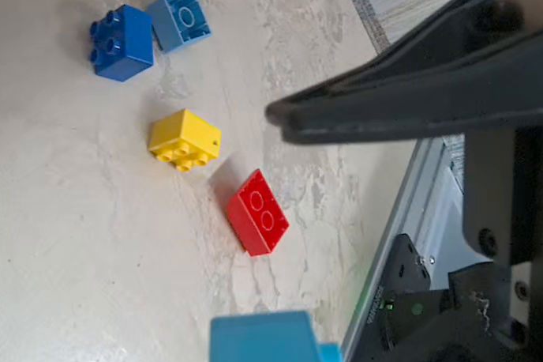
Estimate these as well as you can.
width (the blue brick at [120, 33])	3 centimeters.
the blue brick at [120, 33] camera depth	30 centimeters.
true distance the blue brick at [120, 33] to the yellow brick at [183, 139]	7 centimeters.
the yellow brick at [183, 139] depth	32 centimeters.
